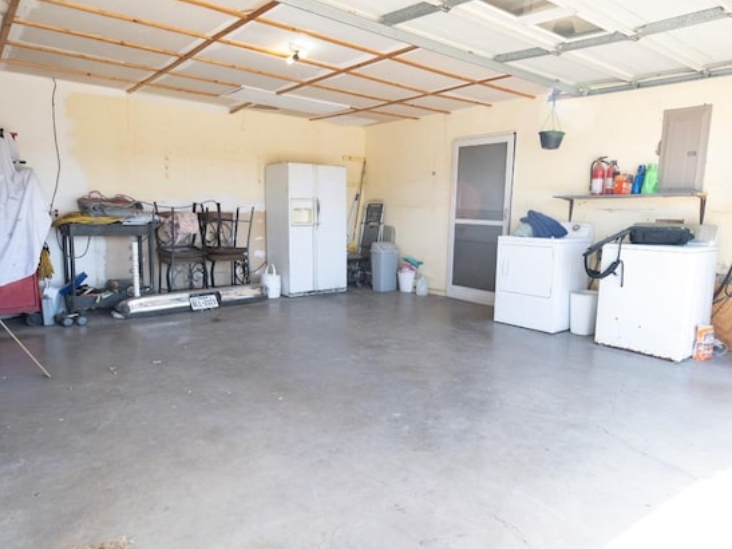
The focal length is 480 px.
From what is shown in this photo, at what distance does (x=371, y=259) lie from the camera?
7420 mm

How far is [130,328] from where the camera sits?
4.95 meters

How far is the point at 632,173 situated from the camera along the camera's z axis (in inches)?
194

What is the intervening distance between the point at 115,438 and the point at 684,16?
439 cm

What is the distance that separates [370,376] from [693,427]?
2066mm

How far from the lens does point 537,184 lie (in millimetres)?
5747

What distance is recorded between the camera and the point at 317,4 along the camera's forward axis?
127 inches

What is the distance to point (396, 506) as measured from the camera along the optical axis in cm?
206

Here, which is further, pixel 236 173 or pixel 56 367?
pixel 236 173

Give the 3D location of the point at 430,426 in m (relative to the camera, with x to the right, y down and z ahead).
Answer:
(0.37, 0.88, 2.82)

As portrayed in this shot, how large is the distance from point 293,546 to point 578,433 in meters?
1.75

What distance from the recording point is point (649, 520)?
1.99 m

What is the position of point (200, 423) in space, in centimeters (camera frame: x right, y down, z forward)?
(-96, 87, 284)

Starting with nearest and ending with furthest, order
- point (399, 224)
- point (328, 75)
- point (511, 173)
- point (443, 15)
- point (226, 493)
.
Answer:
point (226, 493) → point (443, 15) → point (328, 75) → point (511, 173) → point (399, 224)

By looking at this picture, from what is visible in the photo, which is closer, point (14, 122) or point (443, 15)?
point (443, 15)

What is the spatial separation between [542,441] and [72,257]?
17.0ft

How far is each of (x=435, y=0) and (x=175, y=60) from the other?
2.75 meters

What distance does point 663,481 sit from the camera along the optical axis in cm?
227

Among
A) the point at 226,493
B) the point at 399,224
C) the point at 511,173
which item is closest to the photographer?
the point at 226,493

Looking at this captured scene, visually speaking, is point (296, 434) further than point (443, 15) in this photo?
No

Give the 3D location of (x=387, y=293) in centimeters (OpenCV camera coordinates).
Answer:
(32, 29, 714)

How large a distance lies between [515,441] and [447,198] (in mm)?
4651

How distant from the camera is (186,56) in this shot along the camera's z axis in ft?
14.7
